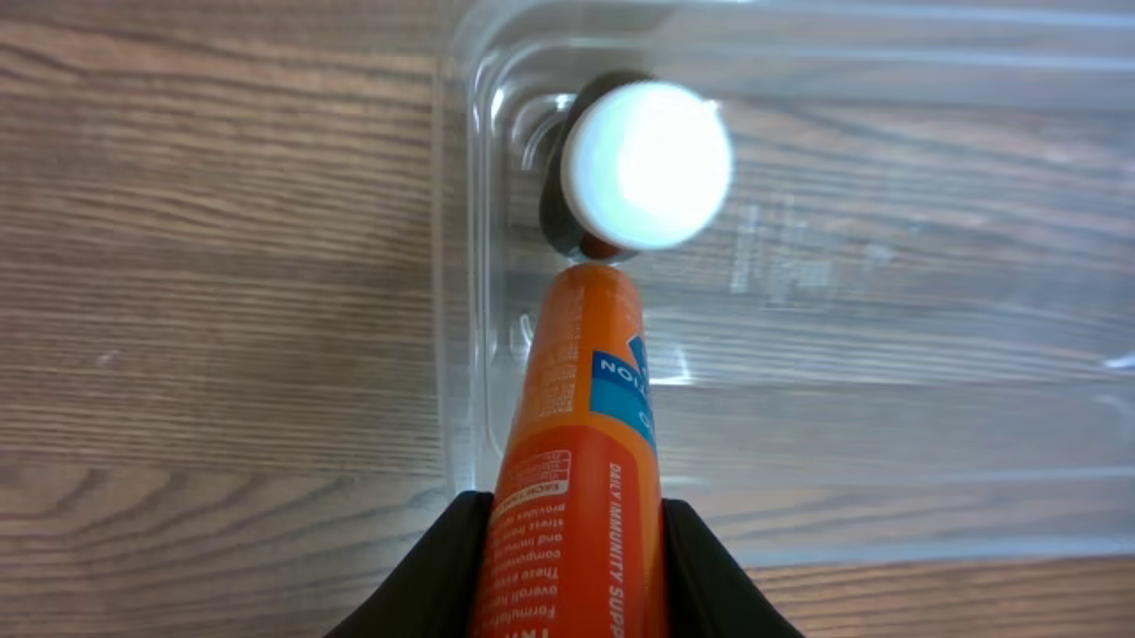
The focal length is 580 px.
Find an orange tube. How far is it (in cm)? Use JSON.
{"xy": [573, 578], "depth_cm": 6.7}
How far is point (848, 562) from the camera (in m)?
0.272
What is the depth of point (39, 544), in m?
0.232
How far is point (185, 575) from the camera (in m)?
0.242
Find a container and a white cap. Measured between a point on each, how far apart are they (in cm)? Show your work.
Container: at (892, 307), depth ≈ 23.7 cm
White cap: at (648, 149), depth ≈ 9.8 cm
Gap across the image ≈ 12.3 cm
Depth gap = 23.7 - 9.8 = 13.9 cm
Total distance = √(gap across the image² + depth gap²) = √(12.3² + 13.9²) = 18.6 cm
